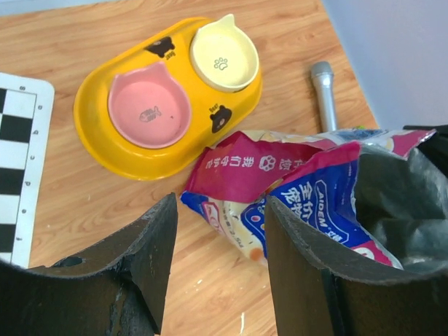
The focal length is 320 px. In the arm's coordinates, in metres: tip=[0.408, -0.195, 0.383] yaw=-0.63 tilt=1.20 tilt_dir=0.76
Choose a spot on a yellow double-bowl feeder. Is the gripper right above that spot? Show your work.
Yellow double-bowl feeder: at (164, 98)
Going straight down, the gripper lands at: (119, 234)
Error right in the picture: about 0.048 m
Error up in the picture: about 0.221 m
Picture right, in the arm's axes = (cos(yaw), sin(yaw)) = (cos(-0.63), sin(-0.63)) = (0.808, -0.589)
Picture up, in the arm's axes = (-sin(yaw), cos(yaw)) = (0.589, 0.808)
Move = error right * picture right + error up * picture up = 0.048 * (0.808, -0.589) + 0.221 * (0.589, 0.808) = (0.169, 0.150) m
New position = tip + move = (0.408, -0.195) + (0.169, 0.150) = (0.577, -0.045) m
Length of the move = sqrt(0.169^2 + 0.150^2) = 0.226 m
Lined up (within 0.02 m)? 0.226 >= 0.02, so no
